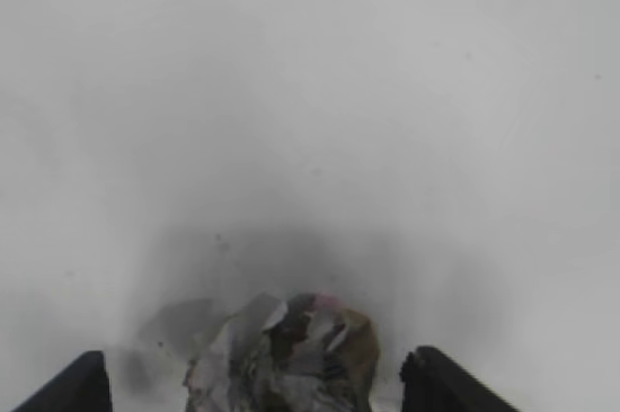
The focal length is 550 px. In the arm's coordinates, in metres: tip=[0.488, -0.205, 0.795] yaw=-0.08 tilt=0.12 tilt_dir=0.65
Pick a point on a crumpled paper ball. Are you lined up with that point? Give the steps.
Crumpled paper ball: pixel (283, 411)
Where the gripper would land: (255, 364)
Gap right in the picture ≈ 0.006 m
Gap up in the picture ≈ -0.008 m
Picture right, in the arm's axes = (cos(yaw), sin(yaw)) = (cos(-0.08), sin(-0.08)) = (0.997, -0.080)
Picture up, in the arm's axes = (-sin(yaw), cos(yaw)) = (0.080, 0.997)
Move = gap right × picture right + gap up × picture up = 0.006 × (0.997, -0.080) + (-0.008) × (0.080, 0.997) = (0.005, -0.008) m
Goal = tip + move = (0.488, -0.205) + (0.005, -0.008) = (0.493, -0.213) m
Distance to move = √(0.005² + (-0.008)²) = 0.009 m
Lined up (within 0.02 m)? 0.009 < 0.02, so yes
